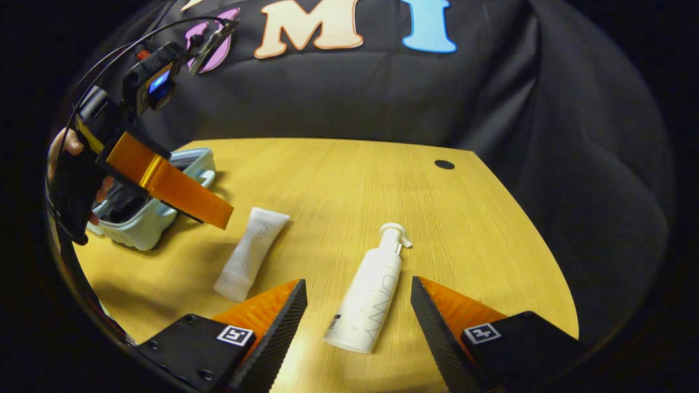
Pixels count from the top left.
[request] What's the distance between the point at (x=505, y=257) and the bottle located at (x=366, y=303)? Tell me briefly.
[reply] Straight line: 24.2cm.
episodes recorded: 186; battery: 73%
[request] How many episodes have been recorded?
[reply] 186 episodes have been recorded.
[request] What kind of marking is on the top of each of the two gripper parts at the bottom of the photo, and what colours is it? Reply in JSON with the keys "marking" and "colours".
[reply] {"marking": "square tag pattern", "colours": ["black", "white"]}
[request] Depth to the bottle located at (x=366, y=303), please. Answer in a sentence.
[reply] It's roughly 16.2cm from the lens.
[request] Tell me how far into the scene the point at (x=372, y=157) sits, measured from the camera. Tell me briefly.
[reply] Roughly 57.8cm from the viewpoint.
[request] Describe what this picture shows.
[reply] A wide-angle view shows a white pump bottle and a white tube lying on a table, with orange and black gripper fingers in front, another handheld gripper and a light blue container at the left, and a dark cloth with colourful letters behind.
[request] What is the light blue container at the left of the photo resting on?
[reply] The light blue container is resting on the wooden table.
